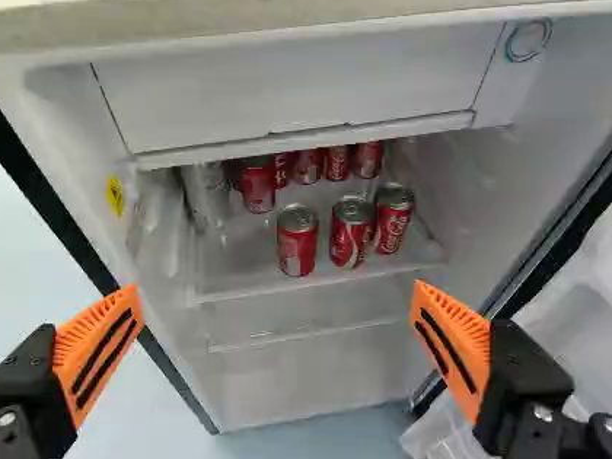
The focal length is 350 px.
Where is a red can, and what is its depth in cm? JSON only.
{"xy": [296, 238], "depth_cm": 45.6}
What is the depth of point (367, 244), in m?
0.537
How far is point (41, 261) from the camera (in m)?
1.085
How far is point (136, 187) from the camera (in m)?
0.348
